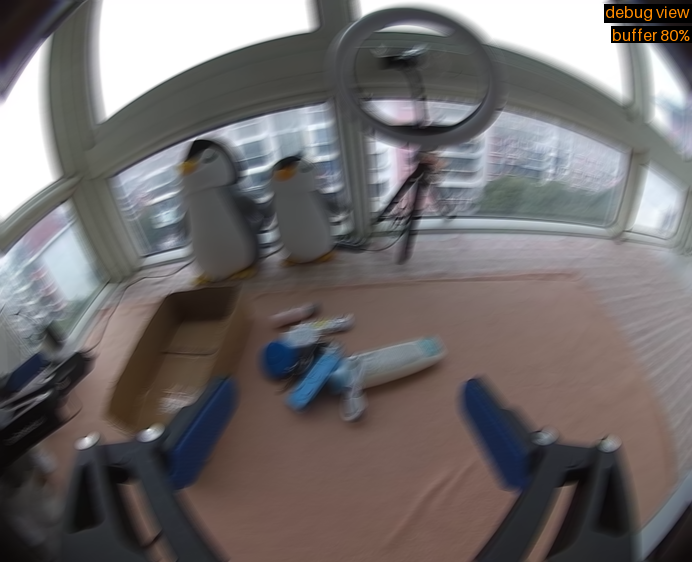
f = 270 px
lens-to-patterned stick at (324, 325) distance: 38.9 centimeters
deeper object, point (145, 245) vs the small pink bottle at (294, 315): point (145, 245)
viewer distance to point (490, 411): 8.0 centimeters
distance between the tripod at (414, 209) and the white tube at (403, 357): 28.9 centimeters
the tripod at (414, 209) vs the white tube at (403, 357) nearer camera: the white tube
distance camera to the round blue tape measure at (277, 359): 33.5 centimeters
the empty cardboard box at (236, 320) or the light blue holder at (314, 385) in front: the light blue holder
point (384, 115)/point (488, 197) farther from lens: point (488, 197)
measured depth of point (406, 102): 41.6 centimeters
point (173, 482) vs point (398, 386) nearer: point (173, 482)
